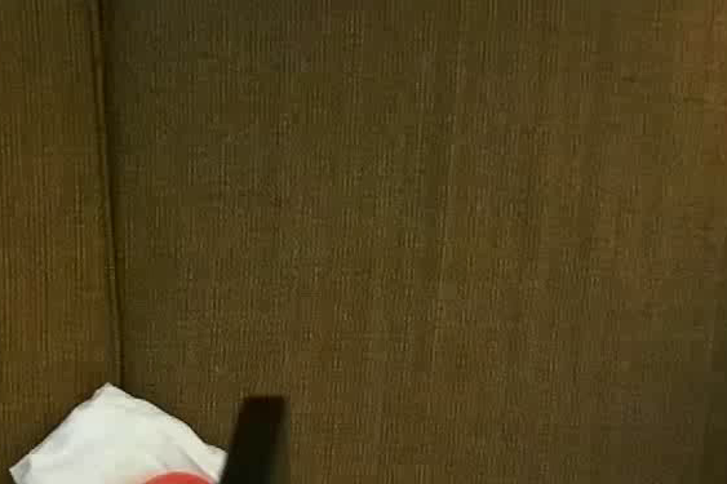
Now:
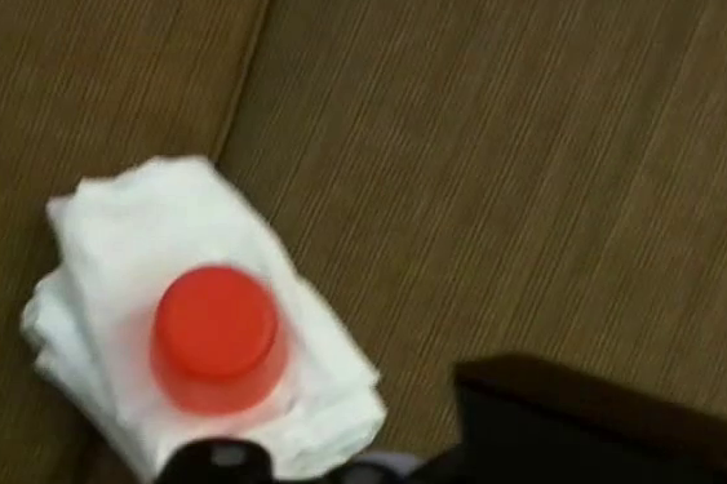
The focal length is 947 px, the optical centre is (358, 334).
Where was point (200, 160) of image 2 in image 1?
[109, 389]
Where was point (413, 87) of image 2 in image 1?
[249, 274]
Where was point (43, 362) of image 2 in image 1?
out of view
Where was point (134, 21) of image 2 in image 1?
[16, 302]
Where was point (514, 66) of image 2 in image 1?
[320, 230]
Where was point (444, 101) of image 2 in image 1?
[276, 277]
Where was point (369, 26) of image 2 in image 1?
[198, 239]
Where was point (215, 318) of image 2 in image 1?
out of view
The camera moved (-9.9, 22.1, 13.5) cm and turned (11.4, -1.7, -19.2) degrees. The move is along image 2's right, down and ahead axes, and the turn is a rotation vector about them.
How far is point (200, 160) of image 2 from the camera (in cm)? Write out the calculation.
Match in image 1: (109, 389)
Lens distortion: small
Without the rotation = (109, 389) rotated by (-11.4, 1.7, 19.2) degrees = (97, 495)
Disparity in y = 495 - 160 = 335 px
Pixels from centre = 495 - 334 = 161 px
Depth = (focal length · move down - pixels from centre · move ahead) / disparity = (947 · 22.1 - 161 · 13.5) / 335 = (20928.7 - 2173.5) / 335 = 18755.2 / 335 = 56.0 cm
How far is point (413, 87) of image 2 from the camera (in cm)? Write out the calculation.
Match in image 1: (249, 274)
Lens distortion: small
Without the rotation = (249, 274) rotated by (-11.4, 1.7, 19.2) degrees = (271, 432)
Disparity in y = 432 - 87 = 345 px
Pixels from centre = 432 - 334 = 98 px
Depth = (focal length · move down - pixels from centre · move ahead) / disparity = (947 · 22.1 - 98 · 13.5) / 345 = (20928.7 - 1323) / 345 = 19605.7 / 345 = 56.8 cm
